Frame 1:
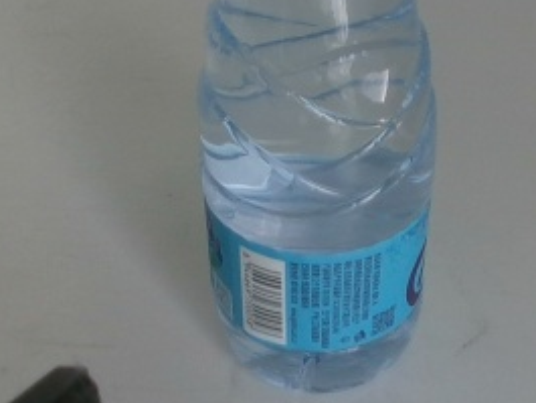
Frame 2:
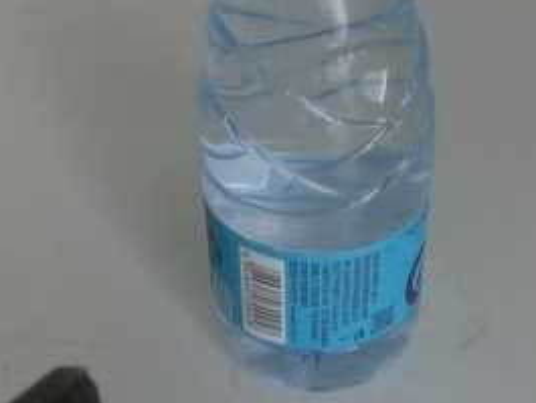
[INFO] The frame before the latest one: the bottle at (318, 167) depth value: 22.7 cm.
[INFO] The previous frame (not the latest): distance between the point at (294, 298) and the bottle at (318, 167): 4.4 cm.
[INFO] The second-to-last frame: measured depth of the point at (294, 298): 25.3 cm.
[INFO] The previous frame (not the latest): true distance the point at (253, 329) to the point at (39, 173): 14.2 cm.
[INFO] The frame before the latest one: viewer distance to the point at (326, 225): 23.8 cm.
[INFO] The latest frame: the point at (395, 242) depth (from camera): 25.1 cm.
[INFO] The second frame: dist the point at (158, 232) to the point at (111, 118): 7.8 cm.
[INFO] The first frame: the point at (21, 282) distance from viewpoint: 32.5 cm.
